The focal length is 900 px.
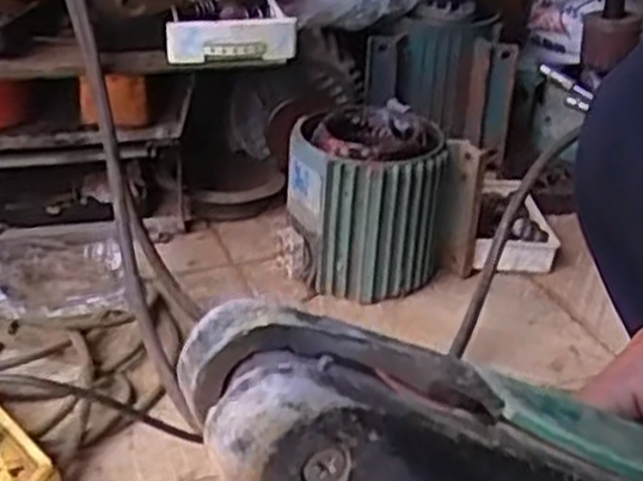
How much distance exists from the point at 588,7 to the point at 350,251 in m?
0.575

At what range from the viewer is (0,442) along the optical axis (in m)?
0.657

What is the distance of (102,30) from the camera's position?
890 mm

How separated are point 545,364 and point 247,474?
2.310 feet

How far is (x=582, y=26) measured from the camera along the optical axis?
3.952 ft

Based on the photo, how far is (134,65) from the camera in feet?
2.970

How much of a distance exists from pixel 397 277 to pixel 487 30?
0.407 m

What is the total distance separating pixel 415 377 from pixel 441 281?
74.8 centimetres

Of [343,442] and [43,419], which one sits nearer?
[343,442]

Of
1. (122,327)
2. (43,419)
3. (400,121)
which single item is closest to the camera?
(43,419)

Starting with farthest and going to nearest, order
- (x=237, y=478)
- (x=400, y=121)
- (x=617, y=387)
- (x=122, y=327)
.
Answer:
(x=400, y=121)
(x=122, y=327)
(x=617, y=387)
(x=237, y=478)

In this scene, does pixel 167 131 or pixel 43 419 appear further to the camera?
pixel 167 131

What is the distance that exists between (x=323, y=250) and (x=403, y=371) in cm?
69.4

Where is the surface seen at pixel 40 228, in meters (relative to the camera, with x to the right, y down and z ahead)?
(-0.298, -0.013, 0.974)

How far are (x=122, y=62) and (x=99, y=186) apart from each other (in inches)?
6.89

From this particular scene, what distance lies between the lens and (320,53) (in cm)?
107.0

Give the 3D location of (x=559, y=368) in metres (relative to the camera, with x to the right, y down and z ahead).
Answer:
(0.222, 0.119, 0.827)

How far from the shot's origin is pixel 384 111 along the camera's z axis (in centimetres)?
95.1

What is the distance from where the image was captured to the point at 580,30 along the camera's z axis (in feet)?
3.970

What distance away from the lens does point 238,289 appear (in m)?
0.937

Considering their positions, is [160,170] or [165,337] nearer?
[165,337]

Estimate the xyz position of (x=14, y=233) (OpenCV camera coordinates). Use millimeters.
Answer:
(-319, -8, 958)

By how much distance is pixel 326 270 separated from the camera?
0.899 meters
